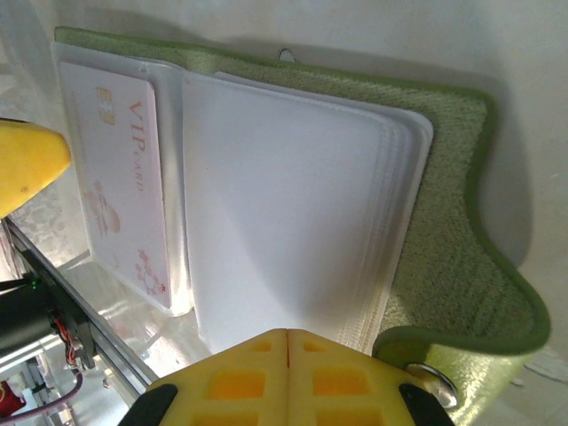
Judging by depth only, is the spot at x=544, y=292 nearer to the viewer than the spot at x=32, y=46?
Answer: yep
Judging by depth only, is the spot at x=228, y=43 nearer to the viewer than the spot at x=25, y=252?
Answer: yep
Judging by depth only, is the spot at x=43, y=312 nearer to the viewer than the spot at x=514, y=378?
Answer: nope
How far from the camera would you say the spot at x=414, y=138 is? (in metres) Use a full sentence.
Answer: From the viewpoint of this photo, the spot at x=414, y=138 is 0.068 m away.
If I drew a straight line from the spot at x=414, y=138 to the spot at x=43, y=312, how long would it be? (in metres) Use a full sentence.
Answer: From the spot at x=414, y=138 to the spot at x=43, y=312 it is 0.433 m.
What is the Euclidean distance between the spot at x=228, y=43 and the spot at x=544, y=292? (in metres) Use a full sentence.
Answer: Going straight from the spot at x=228, y=43 to the spot at x=544, y=292 covers 0.094 m.
